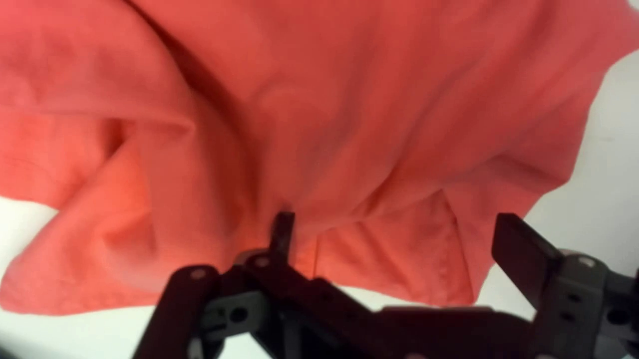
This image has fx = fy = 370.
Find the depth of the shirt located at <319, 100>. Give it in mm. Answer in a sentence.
From the look of it, the shirt located at <319, 100> is 157 mm from the camera.

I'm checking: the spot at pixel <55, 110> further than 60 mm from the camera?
Yes.

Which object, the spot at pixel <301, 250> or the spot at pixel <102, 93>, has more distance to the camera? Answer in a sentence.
In terms of distance to the camera, between the spot at pixel <301, 250> and the spot at pixel <102, 93> the larger belongs to the spot at pixel <301, 250>.

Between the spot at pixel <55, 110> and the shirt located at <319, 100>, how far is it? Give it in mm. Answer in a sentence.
The straight-line distance between the shirt located at <319, 100> and the spot at pixel <55, 110> is 106 mm.

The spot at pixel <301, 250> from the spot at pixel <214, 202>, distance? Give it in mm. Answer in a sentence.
The distance of the spot at pixel <301, 250> from the spot at pixel <214, 202> is about 55 mm.

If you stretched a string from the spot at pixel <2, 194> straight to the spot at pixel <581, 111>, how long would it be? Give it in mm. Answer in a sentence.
From the spot at pixel <2, 194> to the spot at pixel <581, 111> it is 275 mm.

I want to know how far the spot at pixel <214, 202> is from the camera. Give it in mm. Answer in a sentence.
The distance between the camera and the spot at pixel <214, 202> comes out to 147 mm.

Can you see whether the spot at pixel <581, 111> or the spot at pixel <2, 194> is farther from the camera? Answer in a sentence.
In terms of distance to the camera, between the spot at pixel <581, 111> and the spot at pixel <2, 194> the larger belongs to the spot at pixel <2, 194>.

